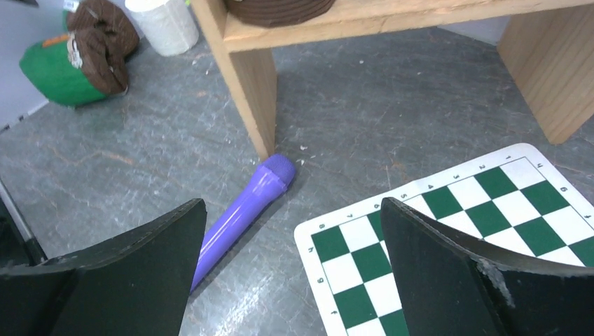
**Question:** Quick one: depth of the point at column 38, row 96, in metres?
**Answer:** It's 0.649 m away.

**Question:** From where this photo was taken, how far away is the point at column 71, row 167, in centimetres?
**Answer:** The point at column 71, row 167 sits about 49.9 cm away.

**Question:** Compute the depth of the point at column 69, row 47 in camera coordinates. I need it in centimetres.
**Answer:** I'd say 48.8 cm.

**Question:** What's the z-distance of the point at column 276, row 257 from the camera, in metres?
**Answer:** The depth is 0.369 m.

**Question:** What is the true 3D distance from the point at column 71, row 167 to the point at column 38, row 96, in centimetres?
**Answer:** 28.3 cm

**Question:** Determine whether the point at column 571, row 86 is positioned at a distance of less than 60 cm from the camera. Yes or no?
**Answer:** yes

